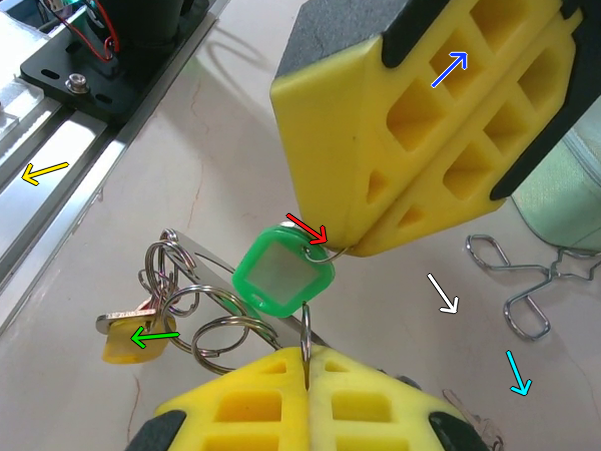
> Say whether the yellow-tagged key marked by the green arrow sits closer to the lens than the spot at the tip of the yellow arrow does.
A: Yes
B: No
A: Yes
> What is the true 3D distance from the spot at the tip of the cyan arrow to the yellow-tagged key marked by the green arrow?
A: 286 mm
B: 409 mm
A: 286 mm
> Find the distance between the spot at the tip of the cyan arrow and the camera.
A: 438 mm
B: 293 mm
B: 293 mm
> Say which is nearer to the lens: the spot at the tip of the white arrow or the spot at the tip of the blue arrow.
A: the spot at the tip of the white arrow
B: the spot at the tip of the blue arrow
B: the spot at the tip of the blue arrow
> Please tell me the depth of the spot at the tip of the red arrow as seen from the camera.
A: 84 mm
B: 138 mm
A: 84 mm
